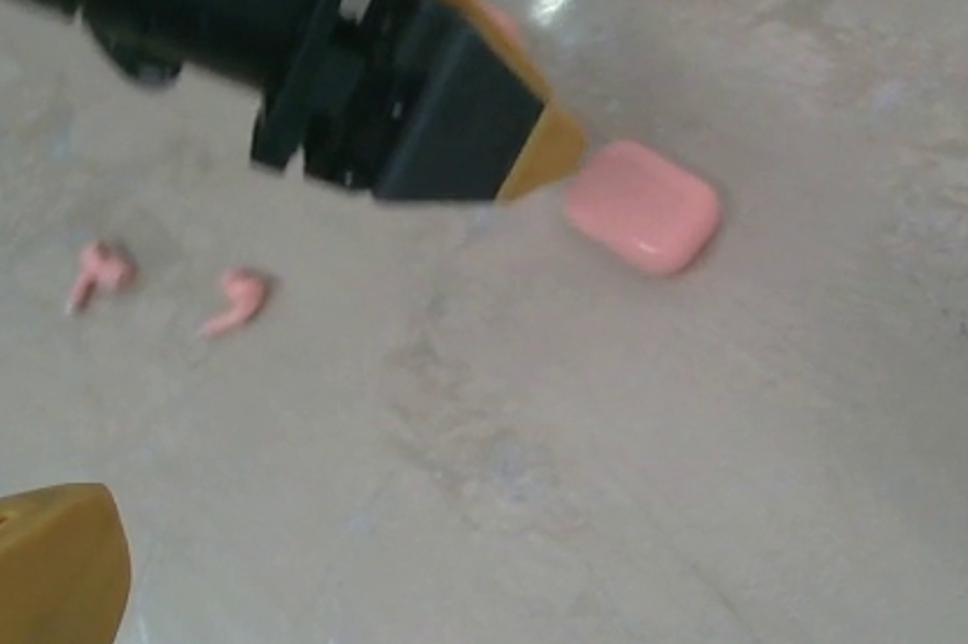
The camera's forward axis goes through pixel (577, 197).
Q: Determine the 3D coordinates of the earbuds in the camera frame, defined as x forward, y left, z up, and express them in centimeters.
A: [40.2, 21.0, -3.2]
